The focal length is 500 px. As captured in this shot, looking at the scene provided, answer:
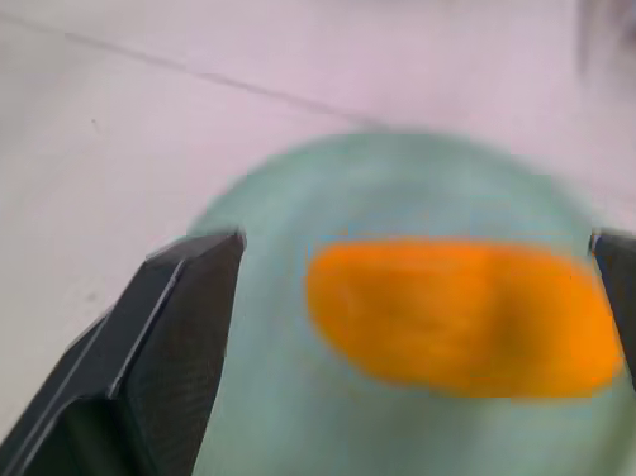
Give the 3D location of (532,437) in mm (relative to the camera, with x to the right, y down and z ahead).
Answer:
(77, 72, 178)

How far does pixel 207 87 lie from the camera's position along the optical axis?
12.92 inches

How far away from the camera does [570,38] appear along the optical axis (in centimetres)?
33.5

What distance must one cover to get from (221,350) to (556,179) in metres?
0.239

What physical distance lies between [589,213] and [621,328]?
0.609ft

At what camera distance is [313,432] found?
192 millimetres

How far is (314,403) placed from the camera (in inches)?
7.67

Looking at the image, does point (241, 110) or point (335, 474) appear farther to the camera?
point (241, 110)

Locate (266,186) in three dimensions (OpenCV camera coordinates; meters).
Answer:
(-0.027, -0.027, 0.266)

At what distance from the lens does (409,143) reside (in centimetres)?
26.9

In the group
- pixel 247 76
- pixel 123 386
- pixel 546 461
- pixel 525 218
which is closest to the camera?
pixel 123 386

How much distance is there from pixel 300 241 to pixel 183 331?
174 millimetres

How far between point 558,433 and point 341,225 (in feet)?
0.424

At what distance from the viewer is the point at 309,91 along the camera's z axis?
0.317 meters

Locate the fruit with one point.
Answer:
(463, 318)

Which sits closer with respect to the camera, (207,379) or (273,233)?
(207,379)

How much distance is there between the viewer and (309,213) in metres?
0.254

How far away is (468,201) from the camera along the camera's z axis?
249 millimetres
